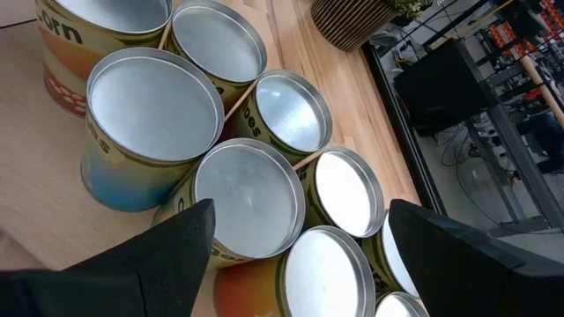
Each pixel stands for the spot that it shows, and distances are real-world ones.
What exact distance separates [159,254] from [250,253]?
8.3 cm

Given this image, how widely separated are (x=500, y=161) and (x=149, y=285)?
327.8 centimetres

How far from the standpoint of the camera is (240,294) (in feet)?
0.603

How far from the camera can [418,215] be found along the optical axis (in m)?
0.089

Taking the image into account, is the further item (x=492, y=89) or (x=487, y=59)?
(x=487, y=59)

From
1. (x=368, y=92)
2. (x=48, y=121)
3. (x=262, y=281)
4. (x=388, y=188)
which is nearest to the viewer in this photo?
(x=262, y=281)

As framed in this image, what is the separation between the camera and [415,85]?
2434 mm

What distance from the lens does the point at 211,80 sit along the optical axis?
0.601ft

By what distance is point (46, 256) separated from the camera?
6.81 inches

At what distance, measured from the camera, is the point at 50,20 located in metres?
0.148

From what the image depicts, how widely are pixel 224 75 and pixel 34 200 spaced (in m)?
0.145

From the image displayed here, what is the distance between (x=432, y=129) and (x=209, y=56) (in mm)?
2718

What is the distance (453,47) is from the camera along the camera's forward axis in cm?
217.2

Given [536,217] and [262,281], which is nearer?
[262,281]

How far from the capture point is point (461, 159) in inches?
106.27

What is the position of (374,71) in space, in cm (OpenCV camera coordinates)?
(20.1, -18.9, 61.1)

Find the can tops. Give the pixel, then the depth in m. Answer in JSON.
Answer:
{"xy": [247, 194], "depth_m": 0.160}

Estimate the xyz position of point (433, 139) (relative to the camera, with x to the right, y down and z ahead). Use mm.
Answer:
(1382, -182, 2569)
